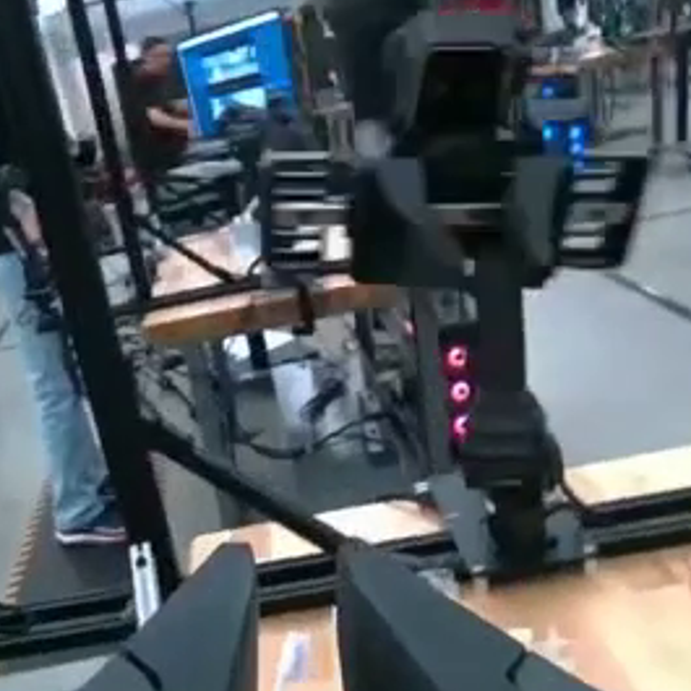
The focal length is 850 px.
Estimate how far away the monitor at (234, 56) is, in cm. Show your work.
Actual size ≈ 33.5 cm
Opposite edges: (223, 26), (252, 107)
Size in pixels = √((252 − 223)² + (107 − 26)²) = 86 px
Distance from the camera = focal length × actual size ÷ size in pixels = 850 × 33.5 ÷ 86 = 331.1 cm
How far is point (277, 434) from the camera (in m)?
2.91
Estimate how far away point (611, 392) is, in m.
3.02
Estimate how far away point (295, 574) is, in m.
0.89
